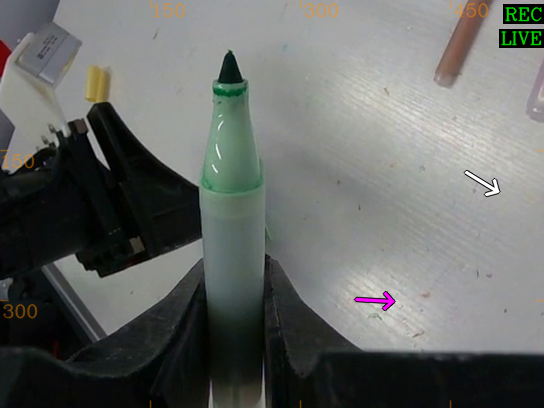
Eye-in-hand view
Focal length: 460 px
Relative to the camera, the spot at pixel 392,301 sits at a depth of 13 inches.
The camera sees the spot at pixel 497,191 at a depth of 12 inches.
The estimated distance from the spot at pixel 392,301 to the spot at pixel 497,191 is 4 inches.
